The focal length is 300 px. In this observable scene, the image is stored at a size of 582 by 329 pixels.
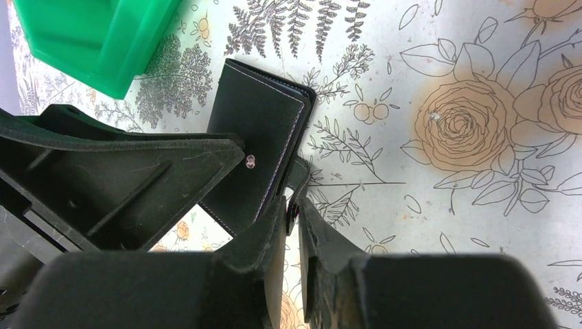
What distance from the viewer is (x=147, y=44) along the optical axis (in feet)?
0.764

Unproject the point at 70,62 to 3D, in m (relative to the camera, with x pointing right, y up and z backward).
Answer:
(-0.183, 0.087, -0.240)

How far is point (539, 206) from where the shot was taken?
0.119 meters

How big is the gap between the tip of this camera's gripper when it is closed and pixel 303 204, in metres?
0.016

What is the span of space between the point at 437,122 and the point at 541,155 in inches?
1.63

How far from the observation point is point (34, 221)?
12.8cm

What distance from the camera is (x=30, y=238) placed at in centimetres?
13.3

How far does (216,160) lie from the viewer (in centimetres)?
15.1

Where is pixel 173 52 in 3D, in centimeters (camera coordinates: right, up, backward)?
(-10.3, 9.9, -25.3)

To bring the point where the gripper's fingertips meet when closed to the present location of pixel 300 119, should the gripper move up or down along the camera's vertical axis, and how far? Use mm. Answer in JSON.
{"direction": "up", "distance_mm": 46}

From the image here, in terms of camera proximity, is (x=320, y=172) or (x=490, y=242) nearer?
(x=490, y=242)

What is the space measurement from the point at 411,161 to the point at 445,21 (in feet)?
0.213

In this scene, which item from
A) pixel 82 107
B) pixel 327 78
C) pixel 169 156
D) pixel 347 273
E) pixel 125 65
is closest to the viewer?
pixel 347 273

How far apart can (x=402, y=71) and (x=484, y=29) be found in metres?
0.036

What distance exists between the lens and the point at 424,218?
146 millimetres

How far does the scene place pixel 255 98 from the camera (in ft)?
0.609

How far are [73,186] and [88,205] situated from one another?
11mm

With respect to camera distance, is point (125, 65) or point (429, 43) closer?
point (429, 43)

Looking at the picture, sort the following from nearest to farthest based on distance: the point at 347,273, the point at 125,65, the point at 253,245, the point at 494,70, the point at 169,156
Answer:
the point at 347,273
the point at 253,245
the point at 494,70
the point at 169,156
the point at 125,65

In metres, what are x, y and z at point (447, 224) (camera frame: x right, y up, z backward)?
(0.073, -0.027, -0.140)

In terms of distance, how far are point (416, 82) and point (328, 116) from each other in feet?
0.165

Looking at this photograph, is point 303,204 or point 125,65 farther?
point 125,65

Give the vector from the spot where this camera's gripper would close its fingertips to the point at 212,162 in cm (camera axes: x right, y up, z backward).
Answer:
(-4.1, 2.1, -0.1)

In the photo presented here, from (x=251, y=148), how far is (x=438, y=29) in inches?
4.72

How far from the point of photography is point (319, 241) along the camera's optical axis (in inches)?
3.53

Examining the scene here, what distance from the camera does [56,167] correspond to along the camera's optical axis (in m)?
0.137

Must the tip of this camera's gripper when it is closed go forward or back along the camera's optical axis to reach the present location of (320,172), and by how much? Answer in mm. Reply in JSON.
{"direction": "forward", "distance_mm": 29}
